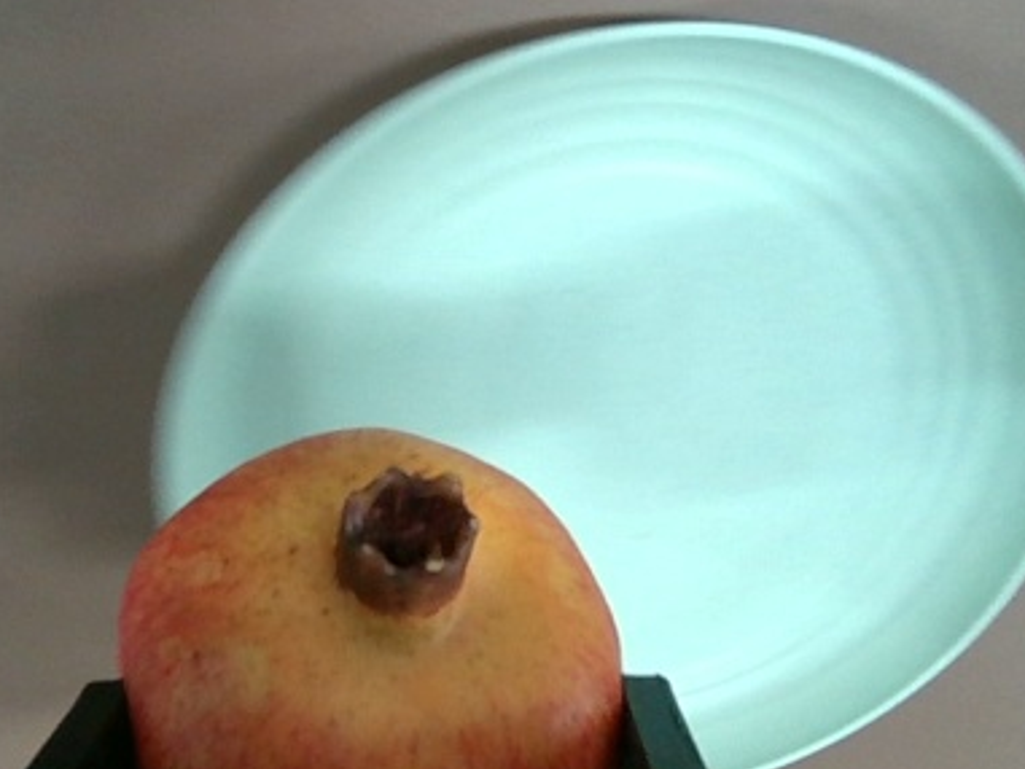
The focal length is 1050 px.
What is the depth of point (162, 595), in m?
0.132
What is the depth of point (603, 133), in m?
0.225
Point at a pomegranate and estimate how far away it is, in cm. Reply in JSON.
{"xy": [372, 646], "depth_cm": 12.2}
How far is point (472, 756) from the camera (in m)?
0.119
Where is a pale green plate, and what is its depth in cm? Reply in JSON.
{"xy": [725, 280], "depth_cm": 24.6}
